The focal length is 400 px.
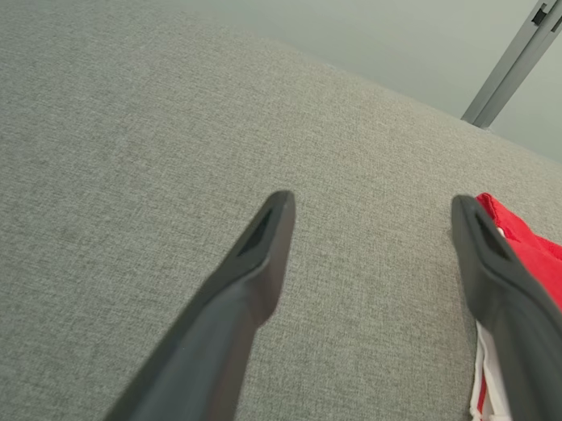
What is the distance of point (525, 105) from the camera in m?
0.69

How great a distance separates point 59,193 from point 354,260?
15.7 cm

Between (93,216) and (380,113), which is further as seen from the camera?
(380,113)

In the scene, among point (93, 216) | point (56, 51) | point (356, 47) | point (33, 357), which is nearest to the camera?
point (33, 357)

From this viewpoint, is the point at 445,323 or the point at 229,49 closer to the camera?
the point at 445,323

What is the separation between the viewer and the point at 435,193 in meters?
0.30

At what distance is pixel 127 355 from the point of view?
0.591 feet

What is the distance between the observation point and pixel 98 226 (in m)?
0.21

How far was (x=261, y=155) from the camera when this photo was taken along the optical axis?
0.907 feet

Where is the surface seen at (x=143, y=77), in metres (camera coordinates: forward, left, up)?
(0.304, 0.097, 0.096)

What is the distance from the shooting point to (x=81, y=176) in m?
0.23

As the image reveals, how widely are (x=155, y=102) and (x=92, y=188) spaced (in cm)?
8.7

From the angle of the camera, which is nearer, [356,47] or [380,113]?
[380,113]

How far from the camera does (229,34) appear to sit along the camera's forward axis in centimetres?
40.0

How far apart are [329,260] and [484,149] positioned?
10.27 inches

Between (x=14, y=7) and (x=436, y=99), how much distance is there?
2.098 ft

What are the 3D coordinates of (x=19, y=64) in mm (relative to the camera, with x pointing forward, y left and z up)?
(281, 166, 94)

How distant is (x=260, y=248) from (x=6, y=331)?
136mm

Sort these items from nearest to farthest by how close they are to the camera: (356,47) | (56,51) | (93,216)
1. (93,216)
2. (56,51)
3. (356,47)

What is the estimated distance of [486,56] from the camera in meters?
0.65

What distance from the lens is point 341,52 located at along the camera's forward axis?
70.0 centimetres

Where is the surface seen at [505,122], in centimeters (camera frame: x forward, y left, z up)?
(72.7, -44.6, 17.5)

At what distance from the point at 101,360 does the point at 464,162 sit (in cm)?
31.6
